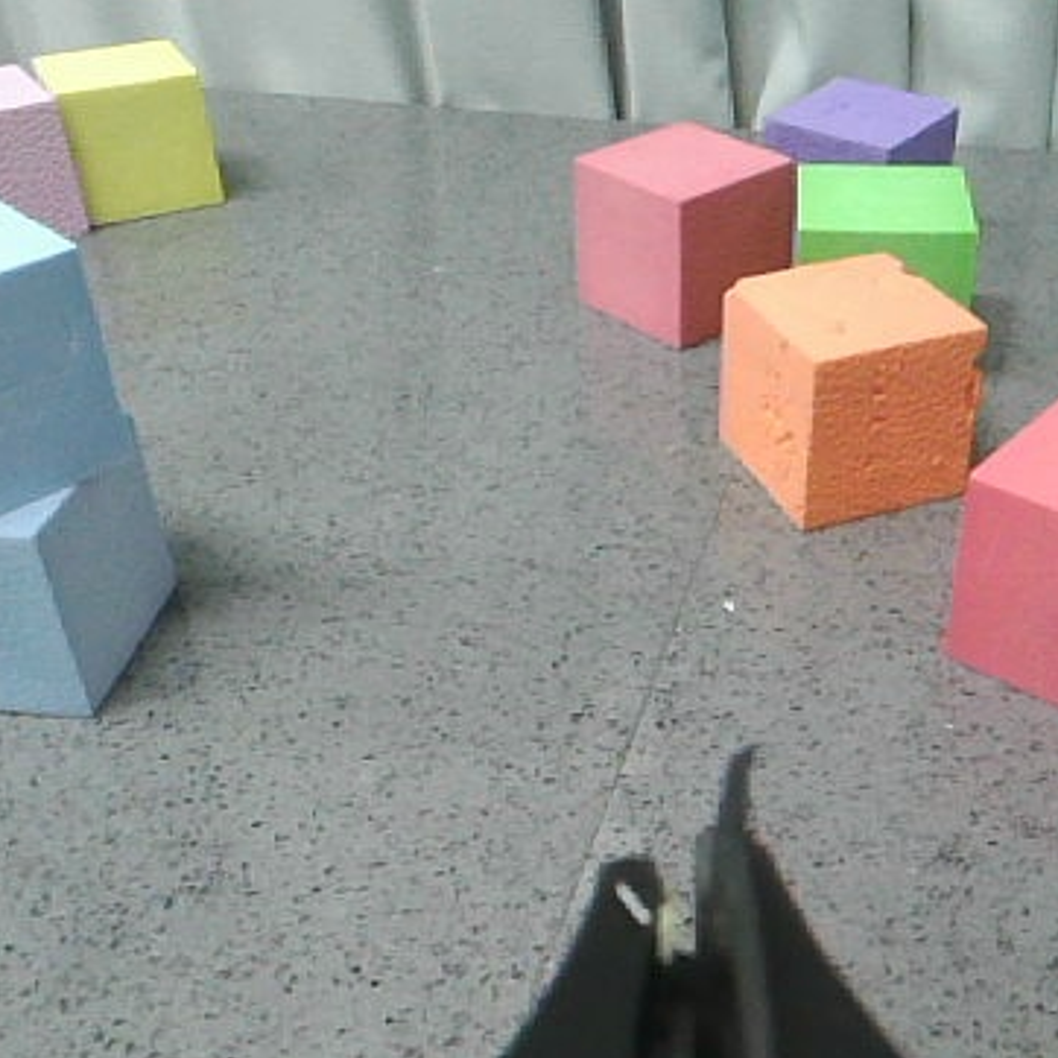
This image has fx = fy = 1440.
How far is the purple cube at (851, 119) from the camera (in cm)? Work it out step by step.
Actual span ≈ 7.8 cm
Edges: (767, 119), (957, 119)
Span in pixels = 957 - 767 = 190 px
Depth = focal length · actual span / span in pixels = 1440 · 7.8 / 190 = 59.1 cm
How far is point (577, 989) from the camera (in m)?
0.090
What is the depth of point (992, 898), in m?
0.332
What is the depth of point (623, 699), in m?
0.389
